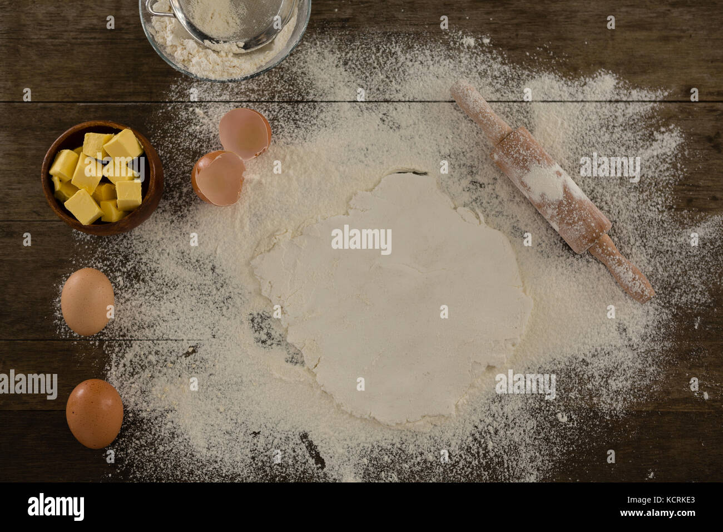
Before I do anything, I need to know how wide the rolled-out dough located at (399, 302) is.
a. 378 mm
b. 223 mm
c. 644 mm

b. 223 mm

How wide does the cracked eggshell located at (218, 178) measure?
a. 44 mm
b. 142 mm
c. 254 mm
d. 79 mm

a. 44 mm

Do you know how wide the rolling pin handle located at (622, 270) is in millimetres?

18 mm

